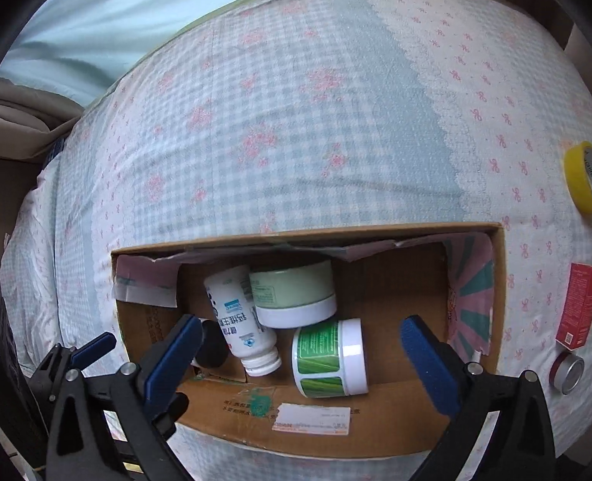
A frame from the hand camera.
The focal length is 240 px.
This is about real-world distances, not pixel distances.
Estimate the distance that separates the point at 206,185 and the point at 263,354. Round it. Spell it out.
Nineteen centimetres
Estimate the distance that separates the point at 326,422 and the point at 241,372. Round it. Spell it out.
Twelve centimetres
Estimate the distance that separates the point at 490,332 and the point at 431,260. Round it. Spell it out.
Ten centimetres
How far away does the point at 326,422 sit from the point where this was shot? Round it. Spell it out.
Fifteen centimetres
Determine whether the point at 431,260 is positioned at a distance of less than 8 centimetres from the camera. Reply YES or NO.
NO
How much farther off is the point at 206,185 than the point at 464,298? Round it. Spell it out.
Eleven centimetres
